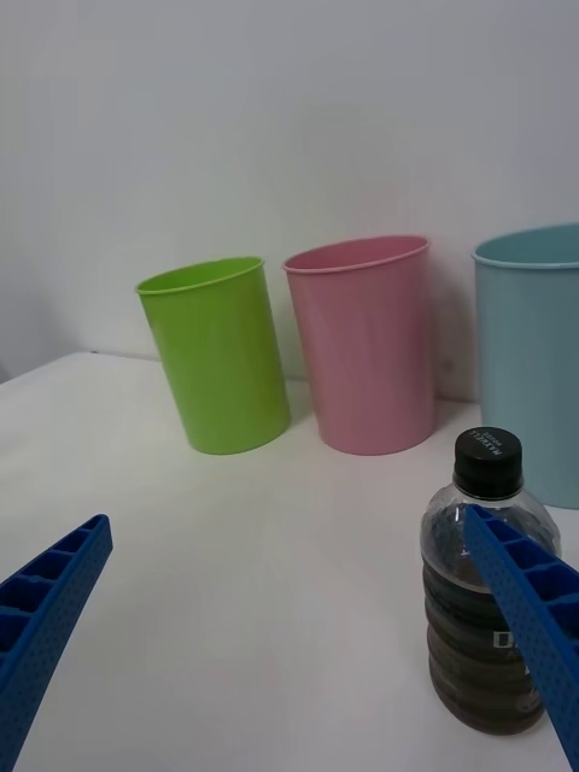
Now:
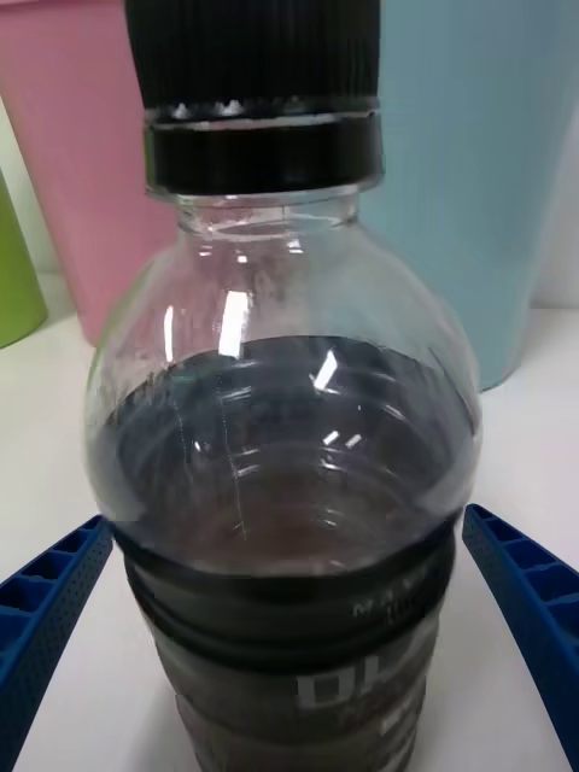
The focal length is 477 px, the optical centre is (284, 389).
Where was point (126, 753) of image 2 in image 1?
[396, 683]
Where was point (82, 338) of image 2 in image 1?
[320, 437]
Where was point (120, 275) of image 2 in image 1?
[356, 406]
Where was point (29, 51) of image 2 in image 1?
[322, 291]
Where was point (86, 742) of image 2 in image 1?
[376, 675]
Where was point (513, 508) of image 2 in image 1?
out of view
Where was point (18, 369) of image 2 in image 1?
[285, 459]
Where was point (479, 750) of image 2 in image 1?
out of view
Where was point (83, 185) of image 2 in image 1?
[341, 355]
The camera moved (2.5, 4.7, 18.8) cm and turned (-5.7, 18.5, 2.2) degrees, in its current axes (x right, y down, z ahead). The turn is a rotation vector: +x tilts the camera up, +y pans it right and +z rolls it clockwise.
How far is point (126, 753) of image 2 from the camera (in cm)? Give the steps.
In image 1: (396, 683)
Lens distortion: too large to triangulate
Estimated depth ≈ 14.5 cm
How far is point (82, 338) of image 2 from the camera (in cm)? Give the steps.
In image 1: (320, 437)
Lens distortion: small
With the camera's turn undone = (320, 437) rotated by (5.7, -18.5, -2.2) degrees = (165, 391)
Disparity in x = 165 - 82 = 83 px
Pixels from centre = 165 - 284 = -119 px
Depth = (focal length · move right - pixels from centre · move ahead) / disparity = (477 · 2.5 - (-119) · 18.8) / 83 = (1192.5 - (-2237.2)) / 83 = 3429.7 / 83 = 41.3 cm
